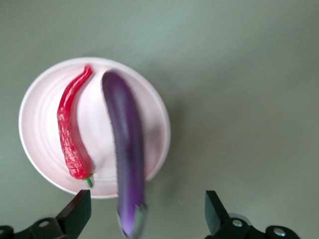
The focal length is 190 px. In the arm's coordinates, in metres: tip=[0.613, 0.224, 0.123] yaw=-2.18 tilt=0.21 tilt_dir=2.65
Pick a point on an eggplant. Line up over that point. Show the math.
Eggplant: pixel (126, 145)
Where the gripper would land: (151, 141)
Error right in the picture: about -0.031 m
Error up in the picture: about 0.010 m, after correcting for the viewing angle (in raw pixels, the point is below the landing spot)
Picture right, in the arm's axes = (cos(yaw), sin(yaw)) = (cos(-2.18), sin(-2.18)) = (-0.572, -0.820)
Picture up, in the arm's axes = (-sin(yaw), cos(yaw)) = (0.820, -0.572)
Move = error right * picture right + error up * picture up = -0.031 * (-0.572, -0.820) + 0.010 * (0.820, -0.572) = (0.026, 0.020) m
Goal = tip + move = (0.613, 0.224) + (0.026, 0.020) = (0.639, 0.244) m
Length of the move = sqrt(0.026^2 + 0.020^2) = 0.033 m
Lined up to begin with (within 0.02 m)? 0.033 >= 0.02, so no
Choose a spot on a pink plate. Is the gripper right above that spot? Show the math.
Pink plate: pixel (37, 105)
Where the gripper would land: (151, 141)
Error right in the picture: about -0.154 m
Error up in the picture: about 0.055 m
Picture right, in the arm's axes = (cos(yaw), sin(yaw)) = (cos(-2.18), sin(-2.18)) = (-0.572, -0.820)
Picture up, in the arm's axes = (-sin(yaw), cos(yaw)) = (0.820, -0.572)
Move = error right * picture right + error up * picture up = -0.154 * (-0.572, -0.820) + 0.055 * (0.820, -0.572) = (0.133, 0.095) m
Goal = tip + move = (0.613, 0.224) + (0.133, 0.095) = (0.746, 0.319) m
Length of the move = sqrt(0.133^2 + 0.095^2) = 0.163 m
Lined up (within 0.02 m)? 0.163 >= 0.02, so no
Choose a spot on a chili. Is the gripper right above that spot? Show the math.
Chili: pixel (70, 129)
Where the gripper would land: (151, 141)
Error right in the picture: about -0.109 m
Error up in the picture: about 0.023 m
Picture right, in the arm's axes = (cos(yaw), sin(yaw)) = (cos(-2.18), sin(-2.18)) = (-0.572, -0.820)
Picture up, in the arm's axes = (-sin(yaw), cos(yaw)) = (0.820, -0.572)
Move = error right * picture right + error up * picture up = -0.109 * (-0.572, -0.820) + 0.023 * (0.820, -0.572) = (0.081, 0.076) m
Goal = tip + move = (0.613, 0.224) + (0.081, 0.076) = (0.694, 0.300) m
Length of the move = sqrt(0.081^2 + 0.076^2) = 0.111 m
Lined up (within 0.02 m)? 0.111 >= 0.02, so no
